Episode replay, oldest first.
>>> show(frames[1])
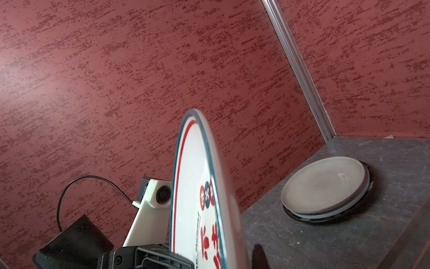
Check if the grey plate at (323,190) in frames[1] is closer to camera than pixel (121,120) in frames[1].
Yes
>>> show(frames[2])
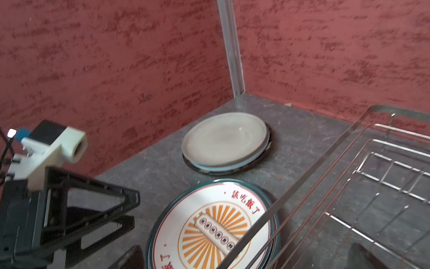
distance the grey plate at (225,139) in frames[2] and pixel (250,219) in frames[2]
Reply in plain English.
Roughly 228mm.
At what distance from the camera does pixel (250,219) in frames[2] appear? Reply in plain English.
It's about 321mm away.
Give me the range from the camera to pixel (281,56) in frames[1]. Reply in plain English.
About 743mm from the camera.
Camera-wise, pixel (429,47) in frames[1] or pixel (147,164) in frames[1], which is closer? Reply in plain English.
Pixel (429,47) in frames[1].
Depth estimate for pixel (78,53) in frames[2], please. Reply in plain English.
Around 523mm.
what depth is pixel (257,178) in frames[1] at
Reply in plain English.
About 726mm from the camera.
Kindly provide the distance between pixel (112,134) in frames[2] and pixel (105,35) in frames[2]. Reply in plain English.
Around 235mm.
